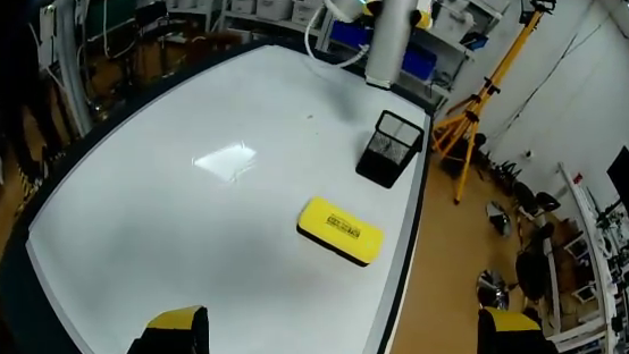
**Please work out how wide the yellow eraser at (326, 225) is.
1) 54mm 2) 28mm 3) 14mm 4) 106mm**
1

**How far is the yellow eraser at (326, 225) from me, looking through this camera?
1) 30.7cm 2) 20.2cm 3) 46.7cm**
1

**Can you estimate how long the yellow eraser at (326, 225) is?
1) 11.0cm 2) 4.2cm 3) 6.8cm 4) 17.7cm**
1

